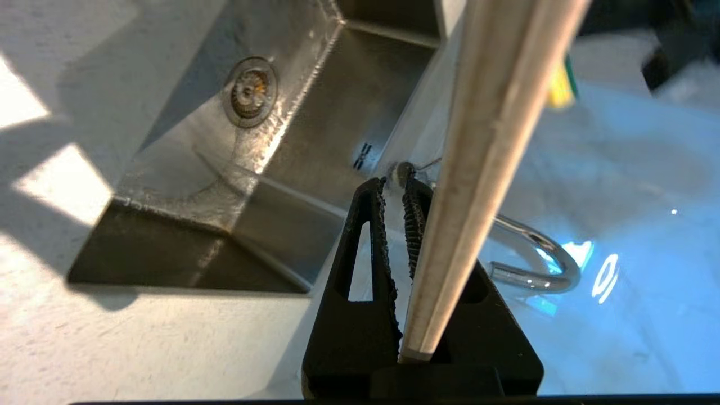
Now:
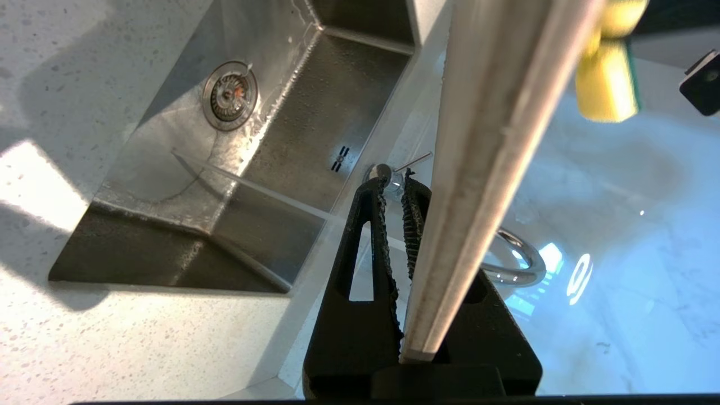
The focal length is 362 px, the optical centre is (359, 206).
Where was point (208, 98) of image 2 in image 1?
[228, 94]
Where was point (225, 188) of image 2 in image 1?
[245, 185]
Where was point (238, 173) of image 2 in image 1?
[259, 171]
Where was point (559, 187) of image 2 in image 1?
[593, 187]
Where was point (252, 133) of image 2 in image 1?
[273, 129]
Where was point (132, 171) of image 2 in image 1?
[153, 169]
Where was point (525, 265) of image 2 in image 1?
[558, 270]
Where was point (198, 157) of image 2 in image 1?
[218, 154]
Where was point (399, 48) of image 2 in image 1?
[423, 41]
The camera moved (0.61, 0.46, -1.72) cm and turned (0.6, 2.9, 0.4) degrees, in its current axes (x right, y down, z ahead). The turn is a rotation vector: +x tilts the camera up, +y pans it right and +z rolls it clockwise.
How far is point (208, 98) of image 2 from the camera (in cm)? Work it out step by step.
Match in image 1: (228, 94)
Lens distortion: small
With the camera's turn undone = (228, 94) rotated by (-0.6, -2.9, -0.4) degrees = (207, 97)
Disparity in x = 207 − 208 = -1 px, too small to triangulate
Depth by eye ≈ 53.8 cm
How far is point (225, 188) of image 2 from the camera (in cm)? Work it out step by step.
Match in image 1: (245, 185)
Lens distortion: small
With the camera's turn undone = (245, 185) rotated by (-0.6, -2.9, -0.4) degrees = (224, 189)
Disparity in x = 224 − 225 = -1 px, too small to triangulate
Depth by eye ≈ 63.6 cm
